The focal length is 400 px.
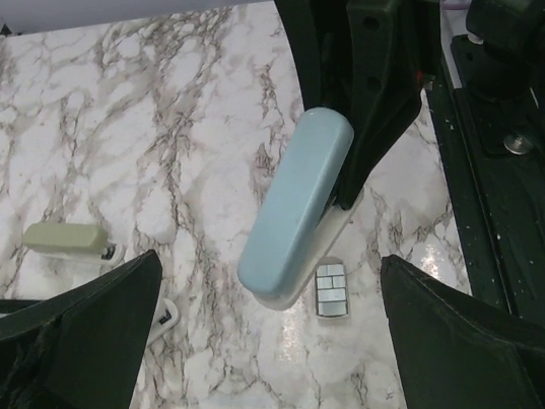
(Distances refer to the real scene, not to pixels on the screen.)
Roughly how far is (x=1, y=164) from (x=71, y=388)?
581mm

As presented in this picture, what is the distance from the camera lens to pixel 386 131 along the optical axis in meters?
0.241

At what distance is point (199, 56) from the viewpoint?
0.607 m

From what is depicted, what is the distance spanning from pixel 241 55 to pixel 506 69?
353 millimetres

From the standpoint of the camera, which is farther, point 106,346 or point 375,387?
point 375,387

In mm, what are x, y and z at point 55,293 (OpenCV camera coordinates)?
(-239, 98, 439)

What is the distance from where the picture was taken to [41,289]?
1.458 ft

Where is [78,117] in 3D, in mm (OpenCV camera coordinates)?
(-279, -126, 583)

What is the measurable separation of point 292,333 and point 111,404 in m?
0.281

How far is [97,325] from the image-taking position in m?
0.101

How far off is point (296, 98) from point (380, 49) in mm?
354

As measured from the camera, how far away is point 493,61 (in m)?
0.425

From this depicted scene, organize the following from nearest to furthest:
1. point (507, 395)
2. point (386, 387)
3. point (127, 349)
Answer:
point (507, 395), point (127, 349), point (386, 387)

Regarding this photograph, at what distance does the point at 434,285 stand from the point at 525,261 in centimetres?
33.1

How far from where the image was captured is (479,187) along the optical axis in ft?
1.387

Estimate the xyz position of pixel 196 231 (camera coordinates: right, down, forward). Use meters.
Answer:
(-0.085, 0.031, 0.449)

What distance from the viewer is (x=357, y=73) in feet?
0.652

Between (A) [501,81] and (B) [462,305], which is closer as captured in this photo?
(B) [462,305]

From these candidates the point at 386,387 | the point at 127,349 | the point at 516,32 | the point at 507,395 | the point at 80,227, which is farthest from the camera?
the point at 80,227

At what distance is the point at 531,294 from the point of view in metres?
0.354

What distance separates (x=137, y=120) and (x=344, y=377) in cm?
42.5

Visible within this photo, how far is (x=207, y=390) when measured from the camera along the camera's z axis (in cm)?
36.0

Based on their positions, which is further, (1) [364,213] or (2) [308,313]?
(1) [364,213]
